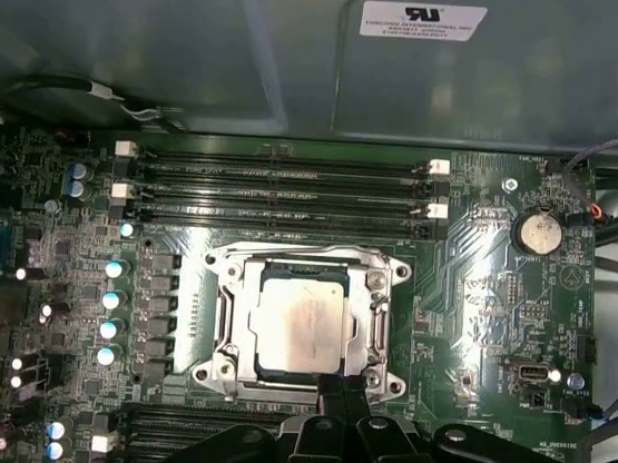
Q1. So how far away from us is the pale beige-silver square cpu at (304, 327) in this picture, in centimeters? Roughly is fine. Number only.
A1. 21

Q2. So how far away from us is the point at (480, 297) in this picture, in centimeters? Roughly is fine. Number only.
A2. 22

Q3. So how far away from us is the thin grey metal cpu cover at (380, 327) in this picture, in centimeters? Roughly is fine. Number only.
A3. 21

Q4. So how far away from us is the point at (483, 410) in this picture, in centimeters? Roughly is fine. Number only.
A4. 21

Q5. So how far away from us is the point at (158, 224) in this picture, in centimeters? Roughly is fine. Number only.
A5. 22

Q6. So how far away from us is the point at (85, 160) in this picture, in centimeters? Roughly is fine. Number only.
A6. 22

